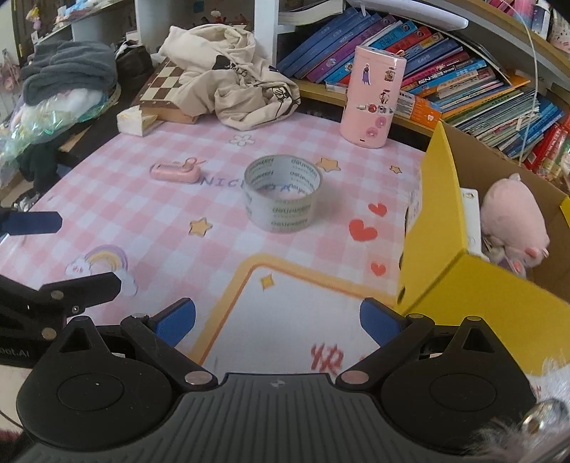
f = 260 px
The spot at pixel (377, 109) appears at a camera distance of 13.9 in.
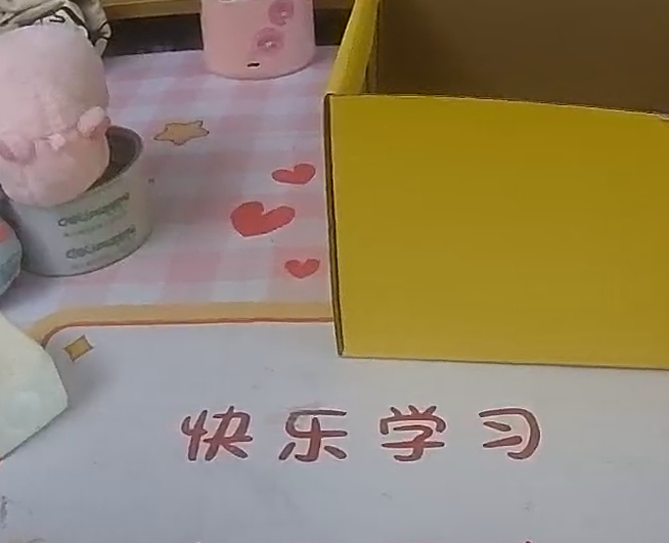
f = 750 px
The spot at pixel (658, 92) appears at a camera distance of 17.0 in.
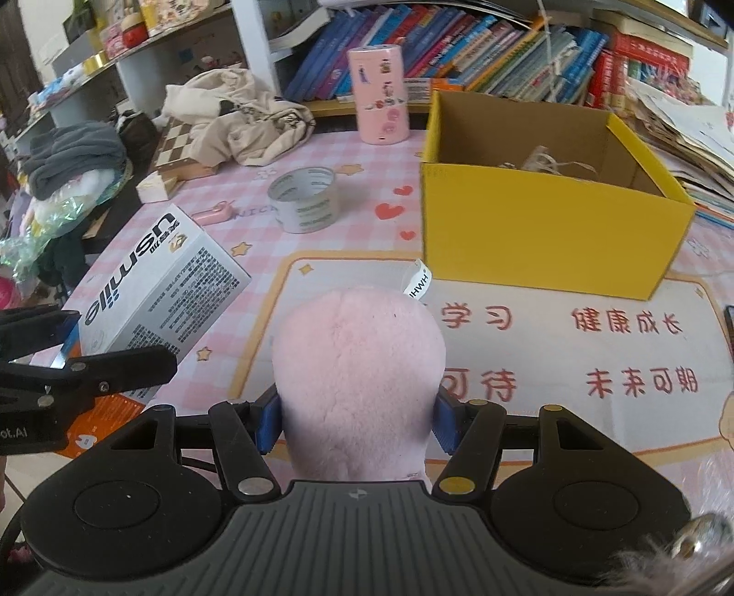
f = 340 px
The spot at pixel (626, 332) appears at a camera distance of 9.4 in.
